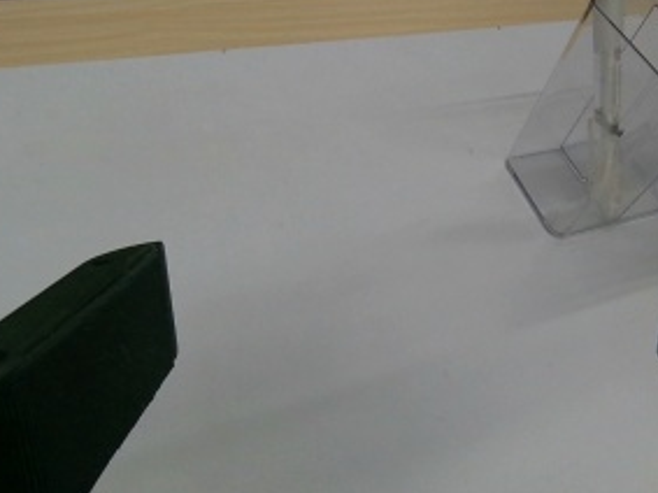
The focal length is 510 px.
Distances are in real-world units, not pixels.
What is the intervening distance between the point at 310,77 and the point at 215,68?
57mm

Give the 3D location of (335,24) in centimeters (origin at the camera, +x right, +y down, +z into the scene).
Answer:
(0.6, -16.7, 38.1)

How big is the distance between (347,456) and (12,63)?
305 mm

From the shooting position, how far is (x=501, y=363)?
0.22 metres

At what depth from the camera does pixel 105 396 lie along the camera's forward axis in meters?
0.07

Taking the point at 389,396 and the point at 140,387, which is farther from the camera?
the point at 389,396

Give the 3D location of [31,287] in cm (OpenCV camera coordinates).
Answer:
(-12.4, 1.7, 22.4)

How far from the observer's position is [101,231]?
0.794ft

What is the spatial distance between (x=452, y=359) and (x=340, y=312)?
0.05 m

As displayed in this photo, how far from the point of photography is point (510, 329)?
22.9 centimetres

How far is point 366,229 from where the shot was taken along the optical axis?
0.25m

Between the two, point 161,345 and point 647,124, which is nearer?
point 161,345

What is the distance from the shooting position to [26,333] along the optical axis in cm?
6.4

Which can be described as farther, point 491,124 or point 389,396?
point 491,124

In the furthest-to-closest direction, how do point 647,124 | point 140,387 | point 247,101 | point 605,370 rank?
point 247,101 > point 605,370 > point 647,124 > point 140,387

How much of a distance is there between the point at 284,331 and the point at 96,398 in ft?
0.50

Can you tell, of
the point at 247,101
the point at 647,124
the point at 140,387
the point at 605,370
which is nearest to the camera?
the point at 140,387

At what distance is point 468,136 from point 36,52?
273 mm

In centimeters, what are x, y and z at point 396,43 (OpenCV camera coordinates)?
(4.7, -13.9, 34.3)

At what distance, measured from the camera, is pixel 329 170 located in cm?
27.4

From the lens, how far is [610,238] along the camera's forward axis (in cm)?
26.4

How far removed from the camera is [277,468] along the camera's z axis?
19.1cm

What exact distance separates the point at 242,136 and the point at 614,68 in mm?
186
